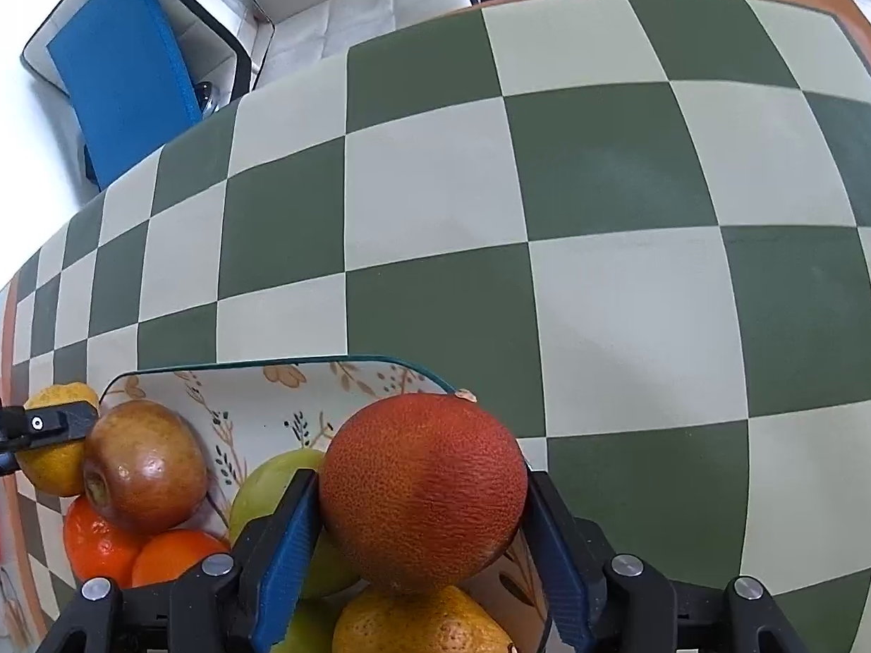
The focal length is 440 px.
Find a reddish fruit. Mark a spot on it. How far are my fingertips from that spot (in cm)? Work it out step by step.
Where the fingertips would meet: pixel (422, 487), depth ~ 12.9 cm
Reddish fruit: pixel (421, 476), depth ~ 8.9 cm
Ahead = object depth - fingertip depth = 8.9 - 12.9 = -4.0 cm
Right of the fingertips ~ -0.1 cm
Down from the fingertips ~ -1.4 cm
Straight-line distance = sqrt(ahead**2 + right**2 + down**2) = sqrt((-4.0)**2 + (-0.1)**2 + (-1.4)**2) = 4.2 cm
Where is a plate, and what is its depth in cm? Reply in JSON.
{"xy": [248, 412], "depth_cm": 18.2}
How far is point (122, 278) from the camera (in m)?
0.249
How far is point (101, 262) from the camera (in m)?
0.264
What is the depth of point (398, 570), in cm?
9.0
